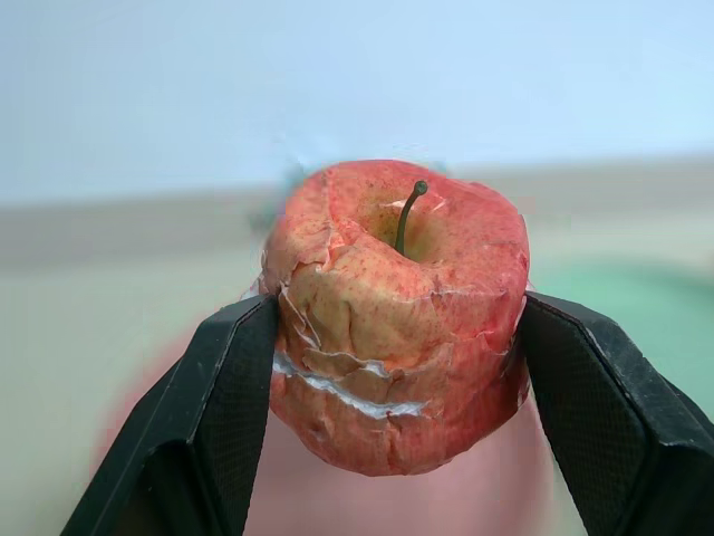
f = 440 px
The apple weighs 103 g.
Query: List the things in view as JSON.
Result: ["apple", "left gripper finger", "right gripper finger", "blurry pink object", "blurry green object"]
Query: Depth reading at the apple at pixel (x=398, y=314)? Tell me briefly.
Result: Roughly 80 mm from the viewpoint.
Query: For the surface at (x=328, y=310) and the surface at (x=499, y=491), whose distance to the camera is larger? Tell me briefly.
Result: Looks like the surface at (x=499, y=491).
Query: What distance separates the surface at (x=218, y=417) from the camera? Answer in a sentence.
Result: It's roughly 65 mm from the lens.
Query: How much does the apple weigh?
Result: The apple weighs 103 g.
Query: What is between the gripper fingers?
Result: The red apple is between the two black gripper fingers.
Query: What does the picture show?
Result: A wrinkled red apple, apparently artificial, is held between two black gripper fingers above a blurry pale surface with pink and green objects on it.
